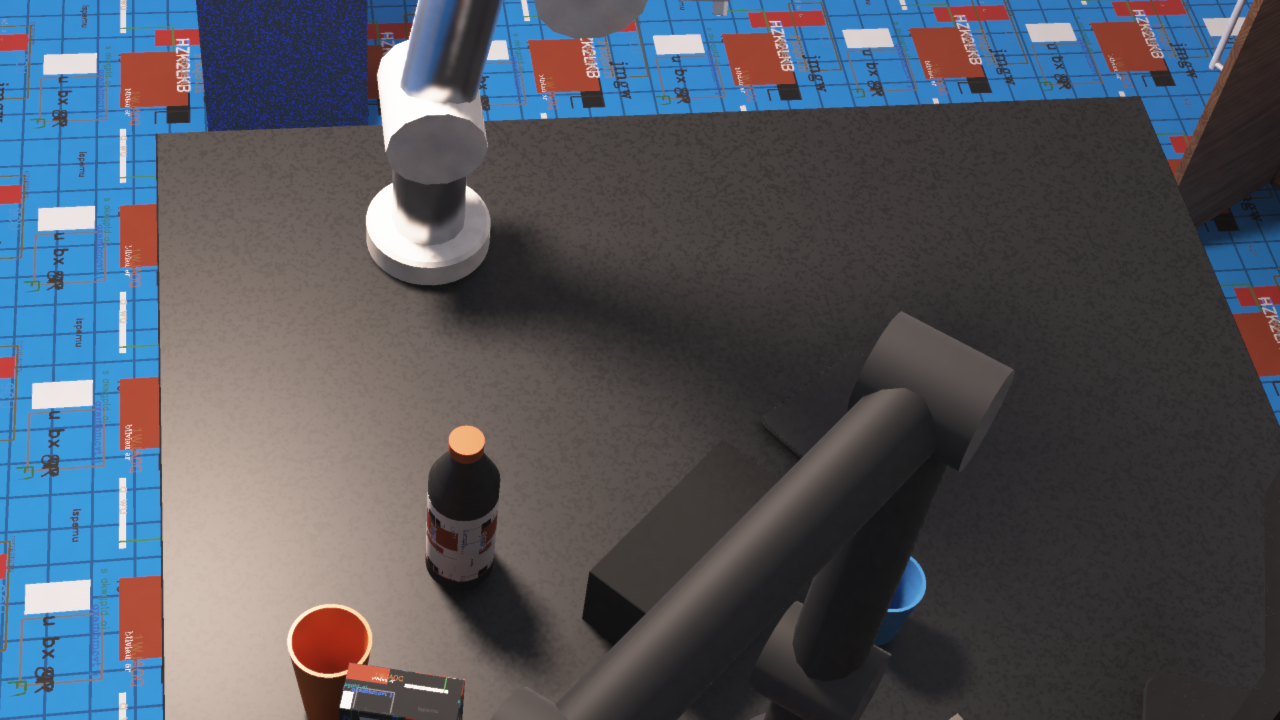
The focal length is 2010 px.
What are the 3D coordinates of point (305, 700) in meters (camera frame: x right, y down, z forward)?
(-0.281, 0.286, 1.690)

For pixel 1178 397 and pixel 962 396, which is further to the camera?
pixel 1178 397

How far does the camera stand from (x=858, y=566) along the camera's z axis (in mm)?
1444

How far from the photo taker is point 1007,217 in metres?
2.17

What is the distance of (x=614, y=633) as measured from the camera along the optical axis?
5.858 feet

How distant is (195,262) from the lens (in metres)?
2.02

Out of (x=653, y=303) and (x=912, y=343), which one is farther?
(x=653, y=303)

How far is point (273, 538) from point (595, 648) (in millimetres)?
310

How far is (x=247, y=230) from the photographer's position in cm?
205.0

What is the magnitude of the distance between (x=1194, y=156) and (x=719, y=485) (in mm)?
1588

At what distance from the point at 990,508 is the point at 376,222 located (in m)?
0.67

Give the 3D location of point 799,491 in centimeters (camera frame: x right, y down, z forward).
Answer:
(10.1, 8.3, 127.9)

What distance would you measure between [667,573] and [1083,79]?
2090 millimetres

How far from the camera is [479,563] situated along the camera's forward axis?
5.875 feet

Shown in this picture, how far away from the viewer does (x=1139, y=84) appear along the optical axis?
11.751ft

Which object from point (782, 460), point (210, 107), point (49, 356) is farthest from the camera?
point (210, 107)

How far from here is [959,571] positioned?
188.3 cm
